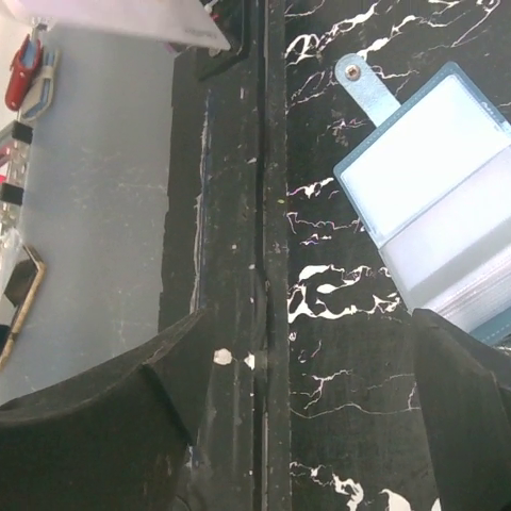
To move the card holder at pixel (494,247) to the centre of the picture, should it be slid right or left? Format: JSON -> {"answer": "left"}
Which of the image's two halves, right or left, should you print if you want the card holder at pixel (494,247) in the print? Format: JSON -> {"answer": "right"}
